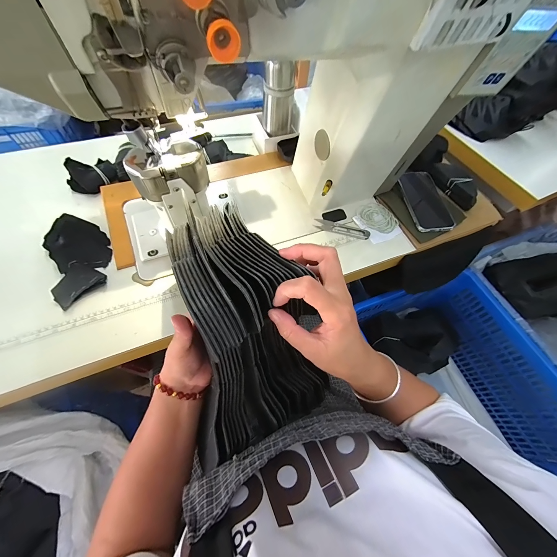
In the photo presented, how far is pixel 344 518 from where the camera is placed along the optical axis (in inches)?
7.53

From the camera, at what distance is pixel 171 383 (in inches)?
11.41

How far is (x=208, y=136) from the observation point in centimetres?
62.9

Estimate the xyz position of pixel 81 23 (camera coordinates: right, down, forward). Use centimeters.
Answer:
(-13.6, -17.6, 17.2)

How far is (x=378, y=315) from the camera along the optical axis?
0.77m

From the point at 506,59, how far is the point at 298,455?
1.747ft

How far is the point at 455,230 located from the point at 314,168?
33.3 cm

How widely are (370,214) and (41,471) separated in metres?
0.77

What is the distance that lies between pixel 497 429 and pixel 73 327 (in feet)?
3.79

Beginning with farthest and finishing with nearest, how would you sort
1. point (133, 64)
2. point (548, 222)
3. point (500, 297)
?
point (548, 222), point (500, 297), point (133, 64)

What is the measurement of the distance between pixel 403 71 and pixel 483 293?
662 mm

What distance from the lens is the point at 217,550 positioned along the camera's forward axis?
183 mm

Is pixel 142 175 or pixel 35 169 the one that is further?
pixel 35 169

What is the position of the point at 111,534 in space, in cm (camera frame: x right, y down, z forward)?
(-17.5, 26.9, 26.2)

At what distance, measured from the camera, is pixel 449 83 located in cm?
33.3

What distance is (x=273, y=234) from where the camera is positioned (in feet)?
1.69

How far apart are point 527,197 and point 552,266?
206 millimetres

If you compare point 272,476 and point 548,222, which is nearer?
point 272,476

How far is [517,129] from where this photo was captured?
714 mm

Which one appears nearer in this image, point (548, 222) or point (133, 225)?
point (133, 225)

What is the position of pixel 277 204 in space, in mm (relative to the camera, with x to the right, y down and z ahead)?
(-1, -157, 530)

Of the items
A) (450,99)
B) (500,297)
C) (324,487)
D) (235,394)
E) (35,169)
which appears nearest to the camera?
(324,487)

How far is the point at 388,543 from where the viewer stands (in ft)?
0.56
